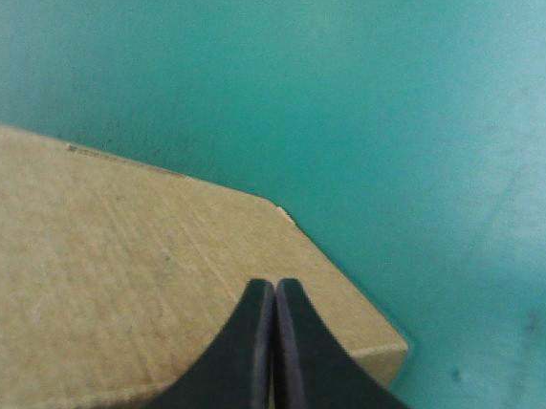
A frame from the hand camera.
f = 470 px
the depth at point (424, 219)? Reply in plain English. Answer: The camera is 8.4 inches from point (424, 219).
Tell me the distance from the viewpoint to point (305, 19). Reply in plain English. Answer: I'd say 10.2 inches.
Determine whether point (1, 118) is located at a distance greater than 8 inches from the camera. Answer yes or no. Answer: yes
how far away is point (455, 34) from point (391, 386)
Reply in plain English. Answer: Somewhere around 6.3 inches.
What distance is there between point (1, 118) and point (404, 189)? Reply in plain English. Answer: That's roughly 17.5 inches.
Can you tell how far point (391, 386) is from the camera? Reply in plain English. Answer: Roughly 8.6 inches.
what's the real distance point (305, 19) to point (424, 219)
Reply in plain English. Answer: About 5.0 inches.
